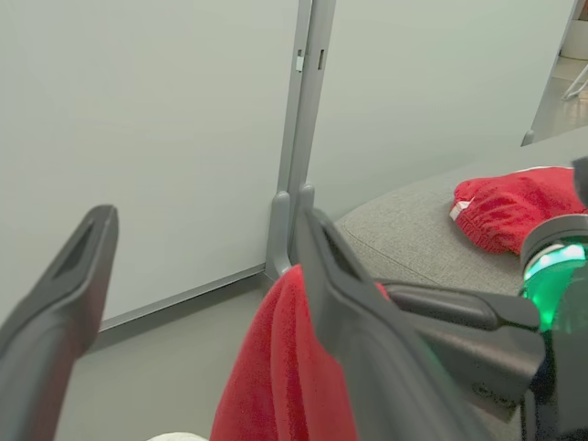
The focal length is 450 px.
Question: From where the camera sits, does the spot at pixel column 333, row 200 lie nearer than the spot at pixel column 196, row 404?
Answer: no

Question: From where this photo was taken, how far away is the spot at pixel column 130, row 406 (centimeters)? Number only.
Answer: 65.9

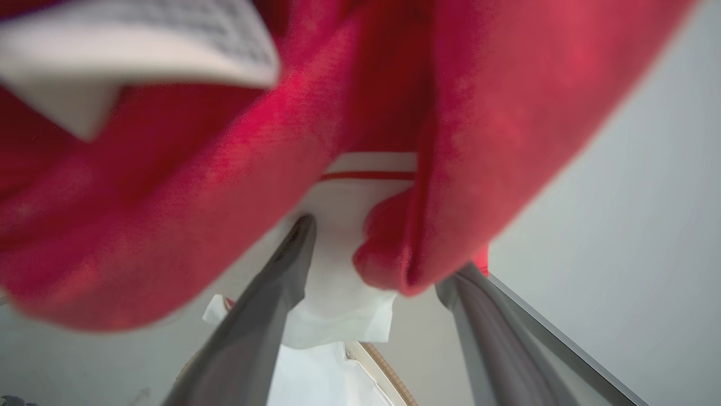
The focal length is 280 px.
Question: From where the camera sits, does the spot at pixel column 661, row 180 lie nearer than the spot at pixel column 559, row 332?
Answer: yes

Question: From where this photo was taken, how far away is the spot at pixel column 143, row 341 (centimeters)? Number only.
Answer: 45.9

